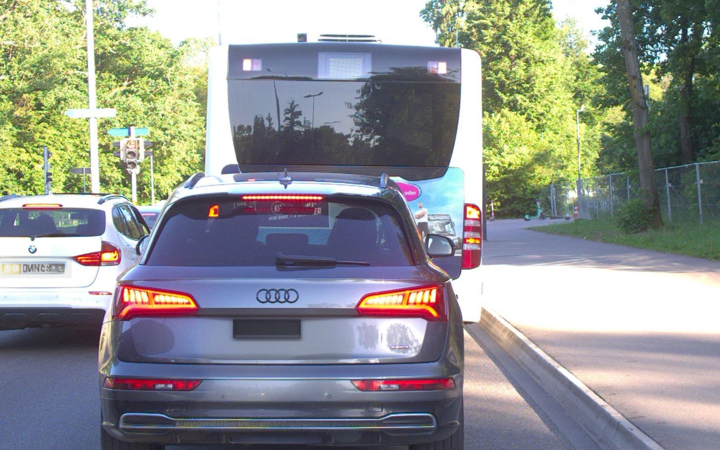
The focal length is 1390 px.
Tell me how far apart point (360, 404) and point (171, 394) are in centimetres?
89

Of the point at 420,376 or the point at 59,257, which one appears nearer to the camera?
the point at 420,376

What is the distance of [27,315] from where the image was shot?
13009 mm

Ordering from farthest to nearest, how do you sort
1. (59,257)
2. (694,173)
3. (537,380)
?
1. (694,173)
2. (59,257)
3. (537,380)

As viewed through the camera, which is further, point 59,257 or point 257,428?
point 59,257

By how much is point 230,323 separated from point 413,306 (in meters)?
0.88

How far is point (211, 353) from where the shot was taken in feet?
21.6

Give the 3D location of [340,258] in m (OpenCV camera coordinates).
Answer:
(-0.09, 0.16, 6.57)

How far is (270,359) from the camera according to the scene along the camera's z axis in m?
6.55

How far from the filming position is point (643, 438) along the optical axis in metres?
7.86

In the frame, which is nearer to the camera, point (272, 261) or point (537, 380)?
point (272, 261)

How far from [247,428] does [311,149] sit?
6.14 metres

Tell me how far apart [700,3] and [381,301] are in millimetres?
40965

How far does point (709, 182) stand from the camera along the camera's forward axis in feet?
147

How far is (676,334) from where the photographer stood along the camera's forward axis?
43.3ft

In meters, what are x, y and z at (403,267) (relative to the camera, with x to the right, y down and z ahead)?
(0.21, 0.21, 6.74)

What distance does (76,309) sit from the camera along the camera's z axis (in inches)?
513

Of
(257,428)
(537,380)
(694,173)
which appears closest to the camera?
(257,428)

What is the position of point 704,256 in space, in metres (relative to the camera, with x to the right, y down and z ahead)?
(6.77, 0.61, 27.30)

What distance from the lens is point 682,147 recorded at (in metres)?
54.3

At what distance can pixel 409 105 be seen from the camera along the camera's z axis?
1234 cm

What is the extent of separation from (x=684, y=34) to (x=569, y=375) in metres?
38.4

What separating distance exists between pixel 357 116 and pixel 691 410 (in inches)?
183
